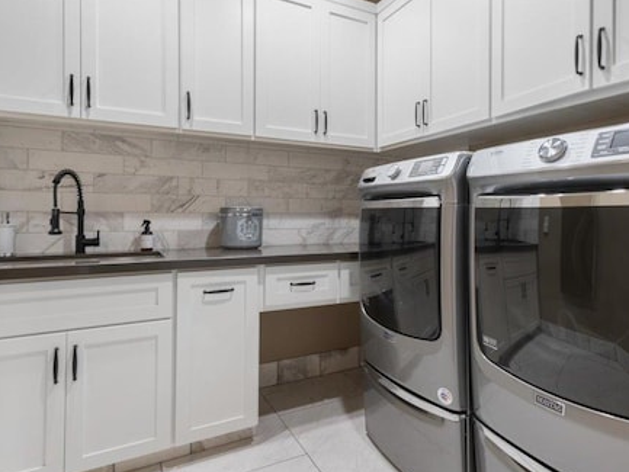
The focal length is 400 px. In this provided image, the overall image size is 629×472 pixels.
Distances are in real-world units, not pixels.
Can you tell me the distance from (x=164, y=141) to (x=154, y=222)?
48 centimetres

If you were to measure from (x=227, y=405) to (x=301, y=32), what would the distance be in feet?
6.80

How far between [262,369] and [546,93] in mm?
2251

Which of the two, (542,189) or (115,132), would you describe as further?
(115,132)

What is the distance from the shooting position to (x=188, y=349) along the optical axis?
6.13 ft

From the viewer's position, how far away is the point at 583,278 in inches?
39.6

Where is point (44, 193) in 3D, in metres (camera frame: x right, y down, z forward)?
(-1.36, -0.22, 2.12)

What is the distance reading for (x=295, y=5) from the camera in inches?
90.1

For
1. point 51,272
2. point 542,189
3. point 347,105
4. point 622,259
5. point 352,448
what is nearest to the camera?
point 622,259

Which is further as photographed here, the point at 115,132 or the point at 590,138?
the point at 115,132

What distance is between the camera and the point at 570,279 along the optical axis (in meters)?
1.04

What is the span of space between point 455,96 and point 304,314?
1700 millimetres

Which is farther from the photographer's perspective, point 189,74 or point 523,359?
point 189,74

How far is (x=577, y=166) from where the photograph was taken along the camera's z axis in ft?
3.26

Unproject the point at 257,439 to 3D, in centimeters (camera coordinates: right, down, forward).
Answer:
(-27, 102, 208)

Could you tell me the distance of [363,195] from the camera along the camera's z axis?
1994mm

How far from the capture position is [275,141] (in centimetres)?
234

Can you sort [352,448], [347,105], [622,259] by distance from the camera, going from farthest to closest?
1. [347,105]
2. [352,448]
3. [622,259]

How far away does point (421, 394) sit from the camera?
1.59 m

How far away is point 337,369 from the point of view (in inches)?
115

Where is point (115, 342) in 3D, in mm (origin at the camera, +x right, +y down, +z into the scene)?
(-819, 435, 1746)

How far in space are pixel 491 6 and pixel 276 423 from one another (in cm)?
234

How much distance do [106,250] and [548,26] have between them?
236cm
